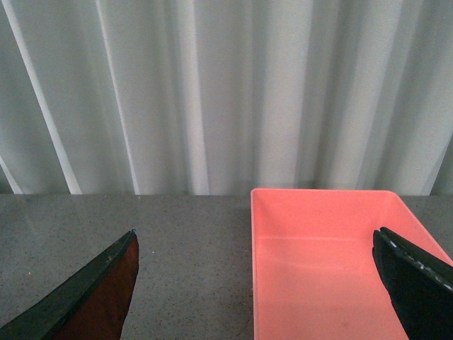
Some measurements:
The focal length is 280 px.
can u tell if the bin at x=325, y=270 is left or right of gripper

right

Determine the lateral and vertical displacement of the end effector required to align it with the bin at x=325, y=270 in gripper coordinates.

right by 154 millimeters, down by 298 millimeters

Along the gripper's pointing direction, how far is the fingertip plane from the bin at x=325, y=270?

244 millimeters

